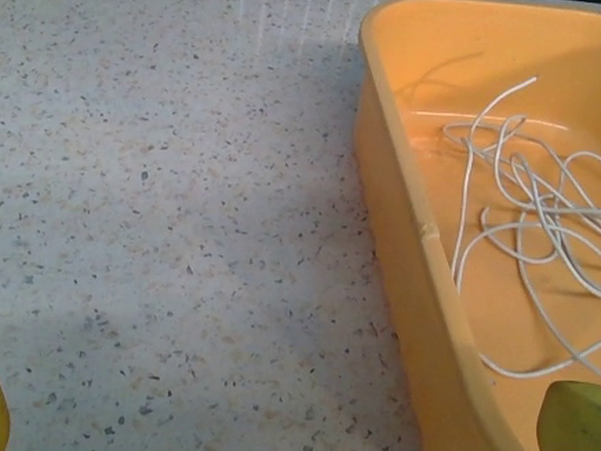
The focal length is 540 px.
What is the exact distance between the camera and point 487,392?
119 mm

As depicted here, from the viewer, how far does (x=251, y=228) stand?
227 millimetres

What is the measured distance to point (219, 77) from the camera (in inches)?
11.76

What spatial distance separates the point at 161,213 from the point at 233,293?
0.05 m

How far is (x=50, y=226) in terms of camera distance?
211mm

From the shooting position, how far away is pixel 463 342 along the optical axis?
128 mm

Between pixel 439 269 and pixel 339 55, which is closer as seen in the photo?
pixel 439 269

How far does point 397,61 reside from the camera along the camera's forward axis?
26.2 cm

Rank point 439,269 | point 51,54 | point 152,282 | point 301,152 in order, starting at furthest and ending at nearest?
point 51,54 → point 301,152 → point 152,282 → point 439,269

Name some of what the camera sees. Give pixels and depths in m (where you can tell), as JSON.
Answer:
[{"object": "pale whitish cable", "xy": [552, 228]}, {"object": "orange tray", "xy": [401, 228], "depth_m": 0.170}]

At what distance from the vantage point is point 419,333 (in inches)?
6.29

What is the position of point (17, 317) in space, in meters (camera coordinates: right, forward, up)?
(-0.100, 0.182, -0.033)

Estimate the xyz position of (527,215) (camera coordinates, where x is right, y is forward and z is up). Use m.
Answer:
(0.104, 0.254, 0.005)

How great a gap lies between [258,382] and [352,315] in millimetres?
45

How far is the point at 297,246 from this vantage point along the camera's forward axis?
0.738ft

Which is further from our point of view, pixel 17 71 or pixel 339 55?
pixel 339 55

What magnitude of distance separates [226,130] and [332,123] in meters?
0.06

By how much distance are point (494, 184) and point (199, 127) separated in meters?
0.15
